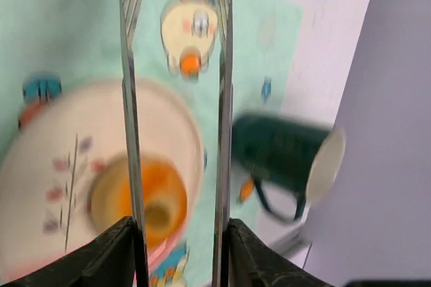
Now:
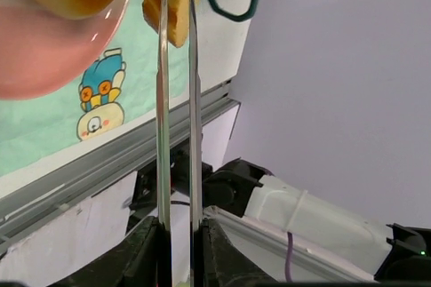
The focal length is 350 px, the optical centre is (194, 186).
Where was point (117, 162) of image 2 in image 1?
out of view
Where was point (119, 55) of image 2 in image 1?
[184, 245]
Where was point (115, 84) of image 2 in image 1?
[178, 268]
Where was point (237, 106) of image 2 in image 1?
[309, 245]
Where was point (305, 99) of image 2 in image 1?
[377, 247]
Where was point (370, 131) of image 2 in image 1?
out of view
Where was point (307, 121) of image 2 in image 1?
[380, 269]
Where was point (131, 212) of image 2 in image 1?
out of view
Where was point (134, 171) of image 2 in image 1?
out of view
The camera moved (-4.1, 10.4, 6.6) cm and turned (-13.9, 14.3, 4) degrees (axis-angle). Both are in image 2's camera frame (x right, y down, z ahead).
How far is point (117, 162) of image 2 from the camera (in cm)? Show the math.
Match in image 1: out of view, so can't triangulate
Depth by eye ≈ 43.0 cm
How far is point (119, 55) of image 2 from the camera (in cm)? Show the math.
Match in image 1: (184, 245)
Lens distortion: small
Without the rotation = (184, 245) rotated by (13.9, -14.3, -4) degrees = (96, 163)
Parallax in y = 163 - 55 = 108 px
Pixels from centre = 163 - 186 = -23 px
Depth = (focal length × move down - pixels from centre × move ahead) / parallax = (350 × 10.4 - (-23) × 6.6) / 108 = (3640 - (-151.8)) / 108 = 3791.8 / 108 = 35.1 cm
